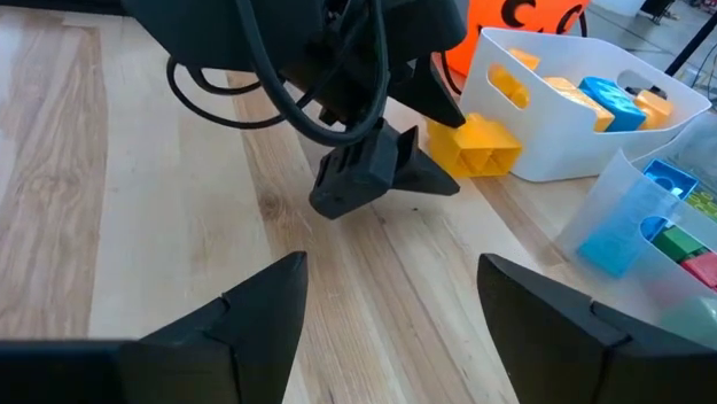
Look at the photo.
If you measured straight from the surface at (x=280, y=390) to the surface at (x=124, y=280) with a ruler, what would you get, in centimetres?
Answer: Around 14.5 cm.
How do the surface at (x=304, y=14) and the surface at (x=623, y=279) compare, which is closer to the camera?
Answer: It looks like the surface at (x=304, y=14) is nearer.
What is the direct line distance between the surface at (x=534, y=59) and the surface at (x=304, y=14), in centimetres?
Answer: They're about 31.3 cm apart.
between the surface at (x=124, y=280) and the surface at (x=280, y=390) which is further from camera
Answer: The surface at (x=124, y=280) is deeper.
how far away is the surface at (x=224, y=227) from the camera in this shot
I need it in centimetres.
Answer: 22.5 cm.
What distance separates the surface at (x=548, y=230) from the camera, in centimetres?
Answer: Estimated at 29.2 cm.
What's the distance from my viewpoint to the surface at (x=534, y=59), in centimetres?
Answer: 36.9 cm from the camera.
